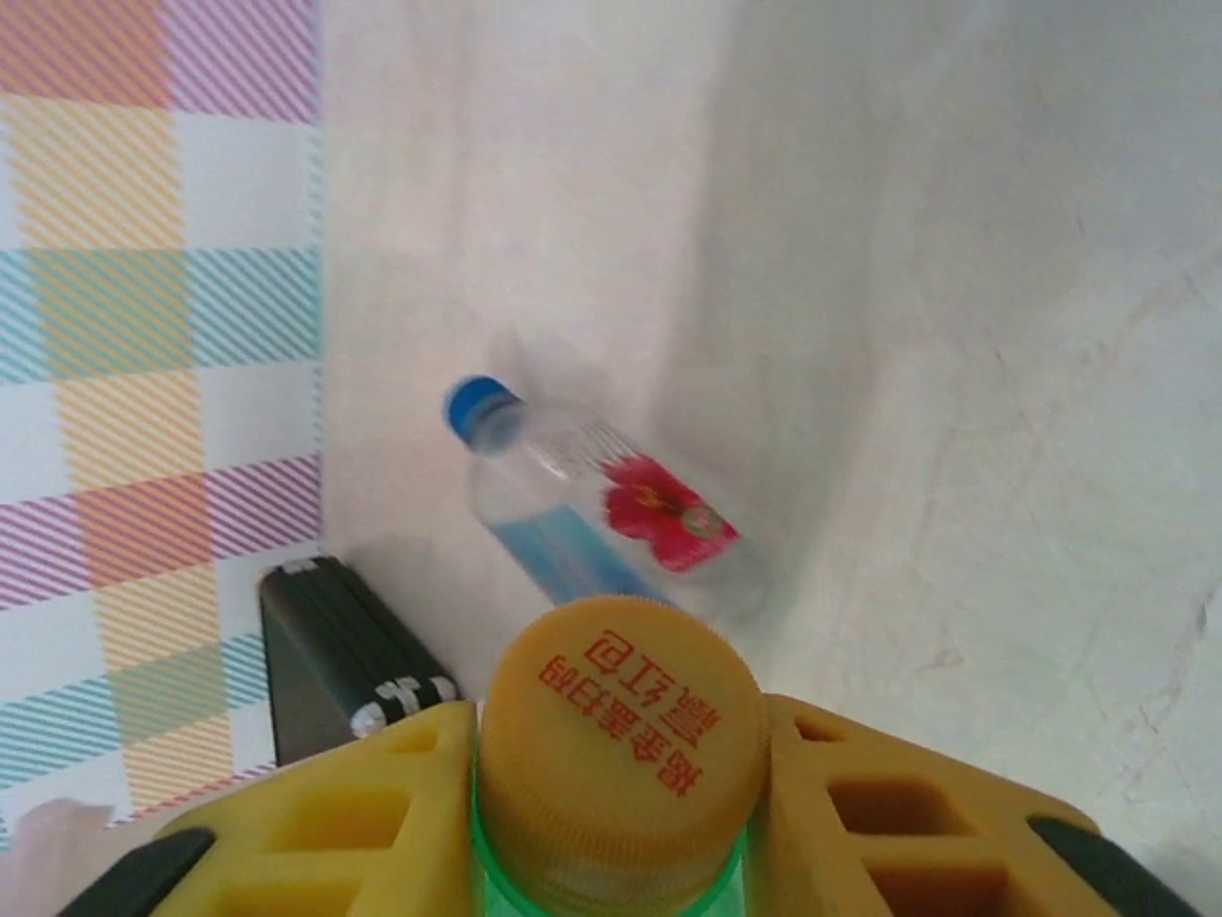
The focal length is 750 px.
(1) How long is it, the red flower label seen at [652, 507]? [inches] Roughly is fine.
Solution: Estimated 2 inches.
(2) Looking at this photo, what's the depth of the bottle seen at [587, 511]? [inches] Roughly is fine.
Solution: The bottle seen at [587, 511] sits about 10 inches away.
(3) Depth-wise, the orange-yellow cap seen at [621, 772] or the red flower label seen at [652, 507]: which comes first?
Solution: the orange-yellow cap
